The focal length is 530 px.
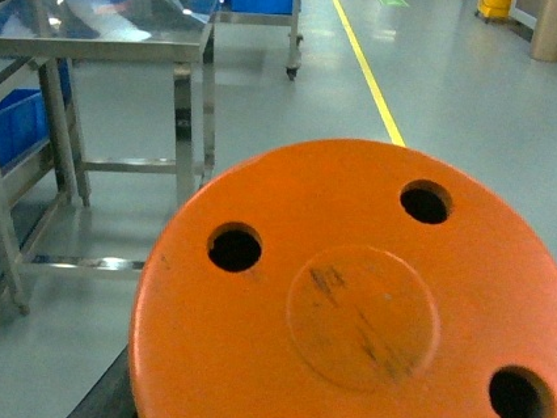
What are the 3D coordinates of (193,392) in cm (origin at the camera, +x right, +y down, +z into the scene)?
(-1.2, 2.5, 7.1)

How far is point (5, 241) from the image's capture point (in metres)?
1.296

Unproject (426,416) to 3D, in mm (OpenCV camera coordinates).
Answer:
(19, 27, 72)

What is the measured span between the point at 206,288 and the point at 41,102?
6.485 feet

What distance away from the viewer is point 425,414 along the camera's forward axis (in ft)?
0.235

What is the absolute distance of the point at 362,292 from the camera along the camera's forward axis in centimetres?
7.8

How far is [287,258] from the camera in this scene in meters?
0.083

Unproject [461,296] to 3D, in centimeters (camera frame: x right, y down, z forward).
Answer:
(2.7, 1.3, 8.0)

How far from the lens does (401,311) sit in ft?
0.256

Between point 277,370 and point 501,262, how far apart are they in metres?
0.038

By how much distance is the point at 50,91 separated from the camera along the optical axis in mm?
1627

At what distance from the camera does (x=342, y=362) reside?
7.4cm

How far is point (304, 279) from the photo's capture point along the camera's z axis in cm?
8.0

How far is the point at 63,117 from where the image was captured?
169.8 centimetres
